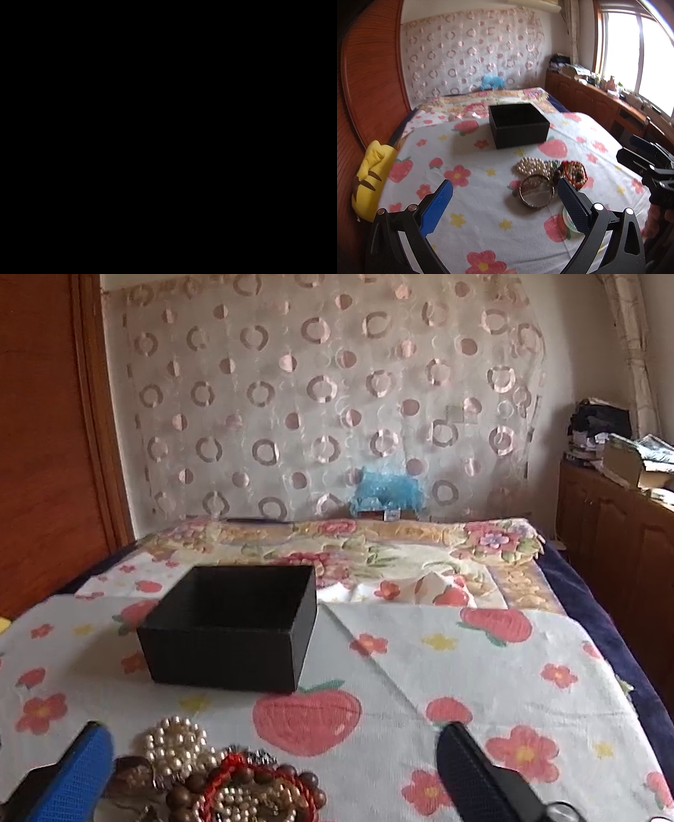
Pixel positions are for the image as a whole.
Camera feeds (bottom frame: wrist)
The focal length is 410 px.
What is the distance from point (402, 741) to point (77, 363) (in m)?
1.469

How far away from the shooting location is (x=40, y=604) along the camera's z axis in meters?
0.462

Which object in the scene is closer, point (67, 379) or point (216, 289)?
point (67, 379)

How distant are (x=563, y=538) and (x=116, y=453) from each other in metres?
2.576

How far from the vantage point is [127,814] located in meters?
0.186

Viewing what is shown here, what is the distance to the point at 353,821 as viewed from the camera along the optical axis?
0.194m

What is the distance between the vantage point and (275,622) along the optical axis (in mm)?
398

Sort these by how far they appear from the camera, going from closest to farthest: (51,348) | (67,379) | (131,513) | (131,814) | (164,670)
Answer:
(131,814) < (164,670) < (51,348) < (67,379) < (131,513)

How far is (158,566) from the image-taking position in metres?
1.178

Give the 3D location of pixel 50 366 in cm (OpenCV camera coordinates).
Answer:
(-85.7, -62.5, 98.2)

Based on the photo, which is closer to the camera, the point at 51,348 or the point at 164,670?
the point at 164,670

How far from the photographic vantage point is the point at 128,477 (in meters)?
2.249

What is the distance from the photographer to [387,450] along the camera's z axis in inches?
84.74

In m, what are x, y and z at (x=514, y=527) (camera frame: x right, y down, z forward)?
(0.639, -0.091, 1.391)

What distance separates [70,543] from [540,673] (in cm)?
130.6

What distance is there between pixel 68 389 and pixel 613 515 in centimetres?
214.6

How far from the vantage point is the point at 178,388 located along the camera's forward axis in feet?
6.763
